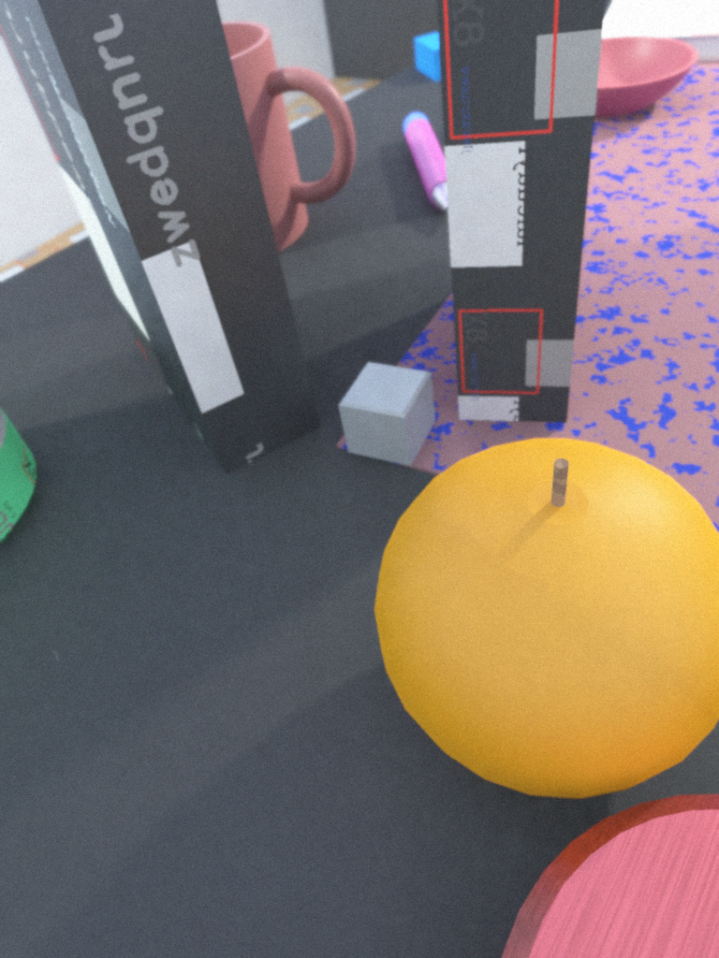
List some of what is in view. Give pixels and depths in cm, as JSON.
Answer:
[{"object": "block", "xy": [388, 413], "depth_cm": 22.5}]

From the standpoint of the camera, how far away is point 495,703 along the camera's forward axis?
0.123m

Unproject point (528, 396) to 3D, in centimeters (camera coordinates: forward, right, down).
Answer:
(23.7, 5.7, -2.8)

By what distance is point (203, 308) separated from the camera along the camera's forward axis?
209mm

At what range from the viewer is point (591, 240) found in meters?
0.324

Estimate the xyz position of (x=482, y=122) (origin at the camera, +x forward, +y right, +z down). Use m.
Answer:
(0.177, 0.031, -0.090)

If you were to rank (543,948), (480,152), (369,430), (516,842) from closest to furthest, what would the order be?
(543,948) → (516,842) → (480,152) → (369,430)

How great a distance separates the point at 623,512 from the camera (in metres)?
0.127

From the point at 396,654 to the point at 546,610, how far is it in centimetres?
3.4

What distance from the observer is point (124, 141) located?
6.77 inches

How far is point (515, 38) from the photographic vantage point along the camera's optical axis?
163 millimetres

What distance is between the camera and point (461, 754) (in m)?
0.137

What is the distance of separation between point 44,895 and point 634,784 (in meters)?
0.133

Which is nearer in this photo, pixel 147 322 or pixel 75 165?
pixel 75 165

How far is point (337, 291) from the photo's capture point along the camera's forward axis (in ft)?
1.075

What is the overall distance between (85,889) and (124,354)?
0.221m

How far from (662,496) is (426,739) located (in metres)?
0.084

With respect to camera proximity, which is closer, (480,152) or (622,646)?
(622,646)
